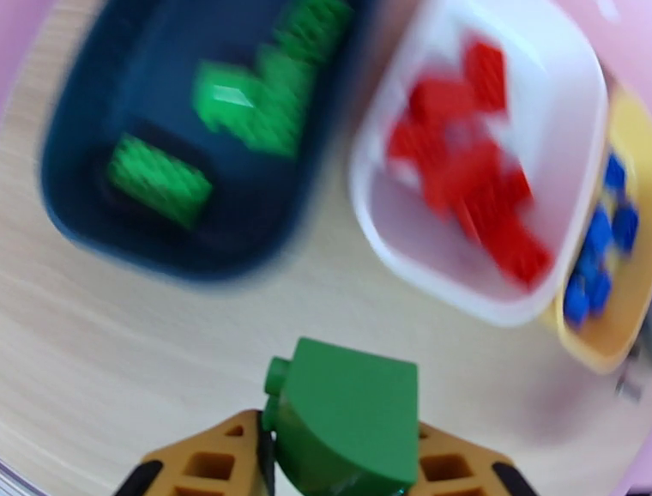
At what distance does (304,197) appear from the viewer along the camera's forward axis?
17.7cm

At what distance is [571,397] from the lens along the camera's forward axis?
1.040ft

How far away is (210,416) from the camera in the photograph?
9.80 inches

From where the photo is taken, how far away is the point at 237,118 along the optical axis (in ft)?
0.67

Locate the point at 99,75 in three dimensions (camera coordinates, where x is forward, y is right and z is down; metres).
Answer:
(0.173, -0.144, -0.110)

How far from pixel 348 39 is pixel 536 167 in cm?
18.6

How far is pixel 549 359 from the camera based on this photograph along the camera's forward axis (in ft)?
0.98

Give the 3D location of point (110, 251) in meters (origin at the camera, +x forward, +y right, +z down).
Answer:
(0.162, -0.112, 0.002)

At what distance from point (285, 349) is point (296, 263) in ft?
0.21

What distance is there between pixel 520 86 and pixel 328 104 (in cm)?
19.2

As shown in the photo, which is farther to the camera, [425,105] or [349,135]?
[349,135]

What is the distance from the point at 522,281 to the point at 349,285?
0.12 m

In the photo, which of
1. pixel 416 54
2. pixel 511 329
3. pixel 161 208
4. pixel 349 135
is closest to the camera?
pixel 416 54

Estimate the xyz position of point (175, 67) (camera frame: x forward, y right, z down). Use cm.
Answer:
(21.1, -10.5, -12.6)

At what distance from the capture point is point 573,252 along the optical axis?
8.17 inches

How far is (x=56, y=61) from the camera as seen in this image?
0.628 feet

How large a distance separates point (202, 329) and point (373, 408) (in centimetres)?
20.0

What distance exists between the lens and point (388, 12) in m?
0.23

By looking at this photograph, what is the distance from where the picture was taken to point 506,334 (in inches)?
11.13

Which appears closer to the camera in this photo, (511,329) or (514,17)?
(514,17)

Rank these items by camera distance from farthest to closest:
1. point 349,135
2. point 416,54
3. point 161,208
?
point 349,135 → point 161,208 → point 416,54

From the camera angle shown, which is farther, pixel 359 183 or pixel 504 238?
pixel 504 238

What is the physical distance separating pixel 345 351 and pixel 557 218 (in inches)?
8.85
